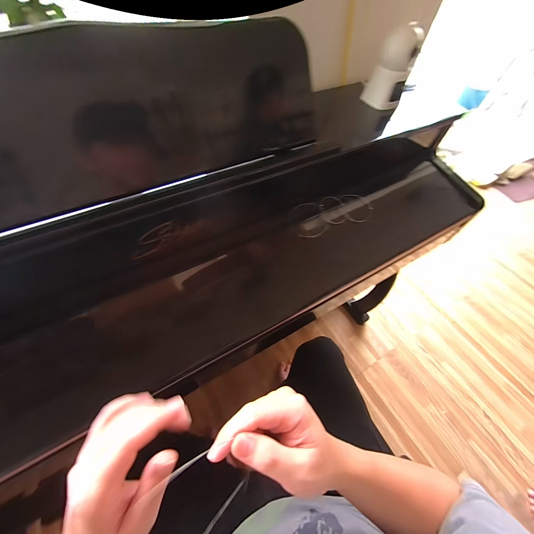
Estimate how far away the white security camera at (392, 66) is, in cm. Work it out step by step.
Edge pixels: (413, 21), (375, 109)
Actual size ~ 19.8 cm
Apparent size = sqrt((413 - 375)**2 + (109 - 21)**2) = 96 px
Focal length ~ 240 px
Distance = focal length * actual size / apparent size = 240 * 19.8 / 96 = 49.5 cm
